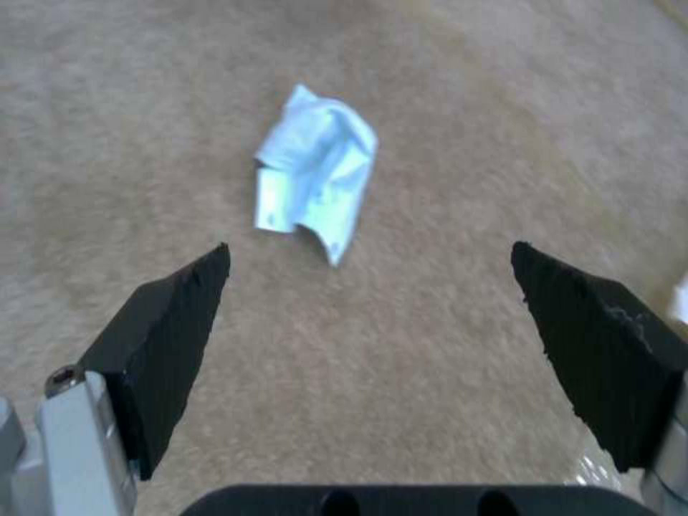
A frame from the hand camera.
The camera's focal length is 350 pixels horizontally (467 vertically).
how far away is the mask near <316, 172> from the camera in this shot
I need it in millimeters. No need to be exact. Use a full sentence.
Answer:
The mask near <316, 172> has a depth from the camera of 272 mm.
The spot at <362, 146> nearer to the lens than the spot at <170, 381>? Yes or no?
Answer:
No
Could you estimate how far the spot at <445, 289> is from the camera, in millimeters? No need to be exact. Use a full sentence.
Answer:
Measured from the camera, the spot at <445, 289> is 274 mm away.
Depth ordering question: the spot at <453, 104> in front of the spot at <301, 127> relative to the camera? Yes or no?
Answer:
No
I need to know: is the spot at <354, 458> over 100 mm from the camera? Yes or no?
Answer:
Yes
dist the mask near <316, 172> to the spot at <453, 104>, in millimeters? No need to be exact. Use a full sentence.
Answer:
A string stretched from the mask near <316, 172> to the spot at <453, 104> would measure 205 mm.
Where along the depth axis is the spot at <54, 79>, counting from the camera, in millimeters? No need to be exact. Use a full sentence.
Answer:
The spot at <54, 79> lies at roughly 253 mm from the camera.
